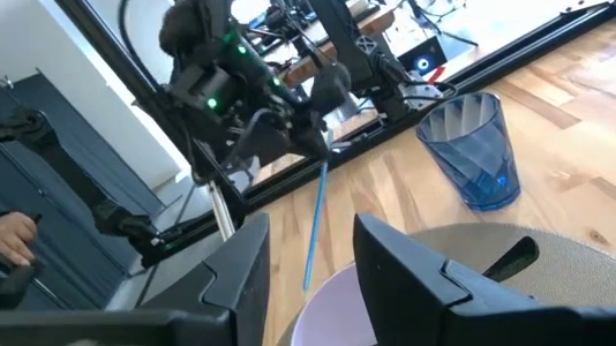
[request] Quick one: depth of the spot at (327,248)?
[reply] That's 55 cm.
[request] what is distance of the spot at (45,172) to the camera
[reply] Around 282 cm.
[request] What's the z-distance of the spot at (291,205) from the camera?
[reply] The spot at (291,205) sits about 71 cm away.
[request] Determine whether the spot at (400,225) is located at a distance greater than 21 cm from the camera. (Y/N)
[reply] Y
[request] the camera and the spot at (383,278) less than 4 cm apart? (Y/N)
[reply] N
